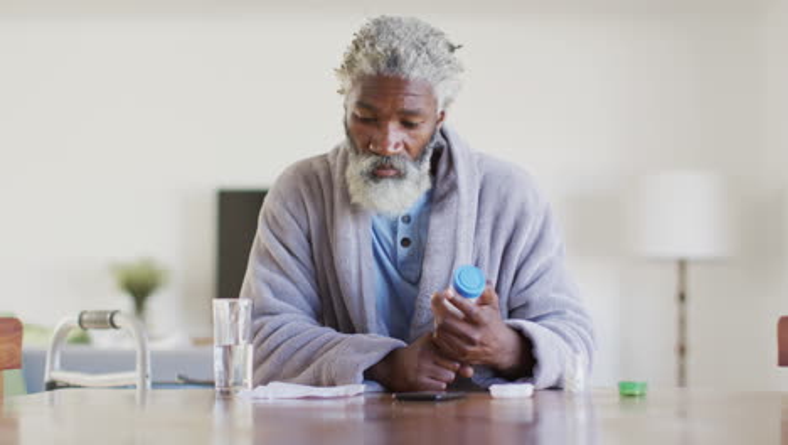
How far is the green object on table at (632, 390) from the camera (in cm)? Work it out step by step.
Edges: (618, 389), (647, 389)
Actual size ≈ 4.0 cm
Size in the image = 647 - 618 = 29 px
Focal length ≈ 1680 px
Distance from the camera = focal length × actual size / size in the image = 1680 × 4.0 / 29 = 231.7 cm
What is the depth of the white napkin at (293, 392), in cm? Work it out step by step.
Edges: (240, 391), (365, 390)
Actual size ≈ 16.5 cm
Size in the image = √((365 - 240)² + (391 - 390)²) = 125 px
Distance from the camera = focal length × actual size / size in the image = 1680 × 16.5 / 125 = 221.8 cm
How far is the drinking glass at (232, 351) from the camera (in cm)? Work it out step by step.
Edges: (231, 298), (234, 392)
Actual size ≈ 12.9 cm
Size in the image = √((234 - 231)² + (392 - 298)²) = 94 px
Distance from the camera = focal length × actual size / size in the image = 1680 × 12.9 / 94 = 230.6 cm
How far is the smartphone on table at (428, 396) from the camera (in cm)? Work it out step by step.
Edges: (393, 396), (464, 396)
Actual size ≈ 9.1 cm
Size in the image = 464 - 393 = 71 px
Distance from the camera = focal length × actual size / size in the image = 1680 × 9.1 / 71 = 215.3 cm
